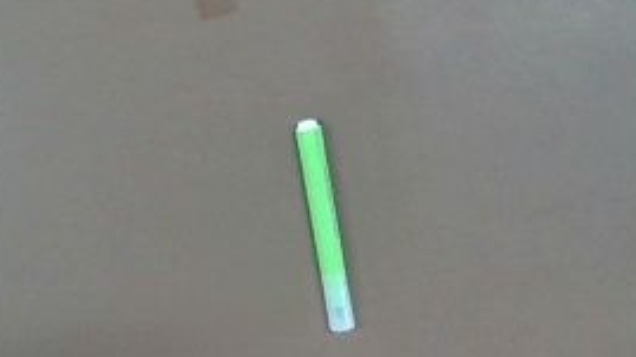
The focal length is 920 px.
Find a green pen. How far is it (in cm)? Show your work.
Position in the image: (310, 133)
Edge pixels: (307, 122), (342, 331)
Span in the image = √((342 - 307)² + (331 - 122)²) = 212 px
Real span ≈ 13.3 cm
Depth = focal length × real span / span in the image = 920 × 13.3 / 212 = 57.7 cm
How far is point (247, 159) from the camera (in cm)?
57.2
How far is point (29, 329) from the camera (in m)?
0.589
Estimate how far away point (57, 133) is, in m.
0.577
